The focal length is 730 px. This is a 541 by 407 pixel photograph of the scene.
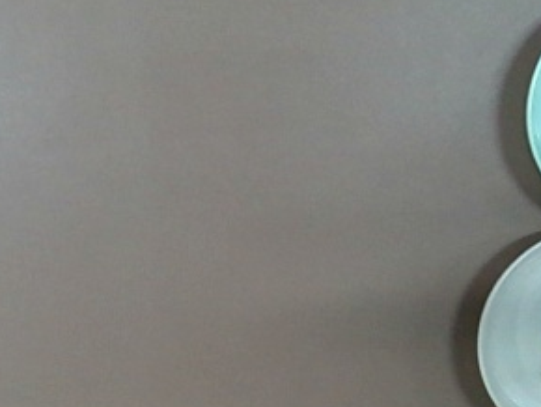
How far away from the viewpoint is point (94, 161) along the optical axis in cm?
60.6

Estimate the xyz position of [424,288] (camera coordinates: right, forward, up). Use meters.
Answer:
(0.132, 0.660, -0.075)

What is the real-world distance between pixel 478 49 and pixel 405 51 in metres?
0.061

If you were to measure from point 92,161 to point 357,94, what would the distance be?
0.760ft

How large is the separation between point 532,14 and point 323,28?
0.175 meters

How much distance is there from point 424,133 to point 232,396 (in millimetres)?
283

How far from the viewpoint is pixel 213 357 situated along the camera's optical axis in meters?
0.636

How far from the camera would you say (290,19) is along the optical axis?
0.623 metres

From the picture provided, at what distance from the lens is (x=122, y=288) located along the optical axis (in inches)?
24.35

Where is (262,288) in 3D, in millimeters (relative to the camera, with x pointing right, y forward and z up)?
(-8, 638, -74)

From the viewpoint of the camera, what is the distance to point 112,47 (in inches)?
23.69

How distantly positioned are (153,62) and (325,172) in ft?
0.569

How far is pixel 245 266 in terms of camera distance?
63.4 centimetres

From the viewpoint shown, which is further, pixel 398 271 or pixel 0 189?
pixel 398 271

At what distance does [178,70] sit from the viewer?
61.2 centimetres

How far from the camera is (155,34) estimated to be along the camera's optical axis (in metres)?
0.607

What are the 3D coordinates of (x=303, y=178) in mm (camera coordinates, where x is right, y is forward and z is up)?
(26, 635, 21)

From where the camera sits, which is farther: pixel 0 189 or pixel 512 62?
pixel 512 62

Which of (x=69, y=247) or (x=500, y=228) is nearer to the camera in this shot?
(x=69, y=247)

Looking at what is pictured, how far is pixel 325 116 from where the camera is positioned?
0.634 metres

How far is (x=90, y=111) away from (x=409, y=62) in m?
0.272
